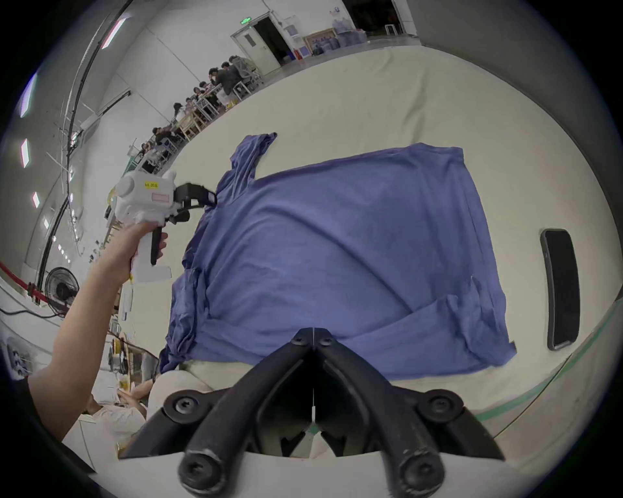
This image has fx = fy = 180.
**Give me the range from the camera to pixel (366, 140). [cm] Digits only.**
28.6

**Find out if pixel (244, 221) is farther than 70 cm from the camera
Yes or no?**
No

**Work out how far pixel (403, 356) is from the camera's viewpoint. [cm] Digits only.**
14.5

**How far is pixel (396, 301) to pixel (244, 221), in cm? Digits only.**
28.9

